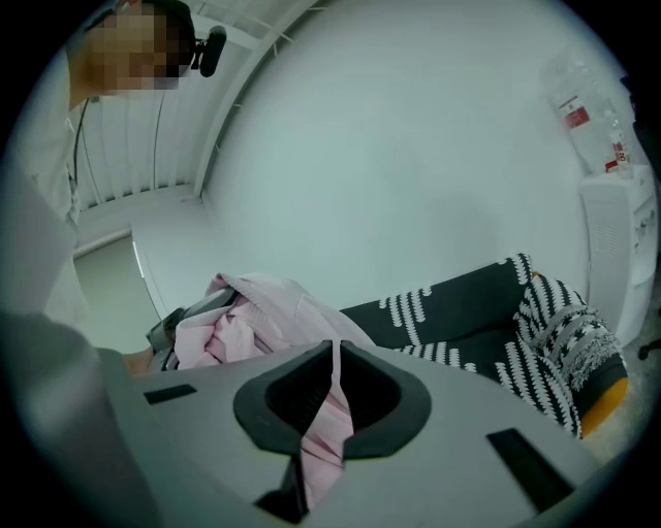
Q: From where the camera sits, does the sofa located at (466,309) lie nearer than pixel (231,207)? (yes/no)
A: Yes.
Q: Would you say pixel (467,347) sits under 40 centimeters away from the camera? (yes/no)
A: No.
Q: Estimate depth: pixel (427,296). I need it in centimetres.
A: 72.9
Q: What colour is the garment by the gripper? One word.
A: Pink
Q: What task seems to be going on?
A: Handling or picking up a piece of clothing
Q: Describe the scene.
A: A wide, round-edged view shows a grey gripper with black parts next to a crumpled pink garment. Behind it is a seat-like piece covered in black and white patterned fabric, against a plain white wall. A person with a blurred face stands at the left, and a clear plastic bottle sits on a white unit at the right.
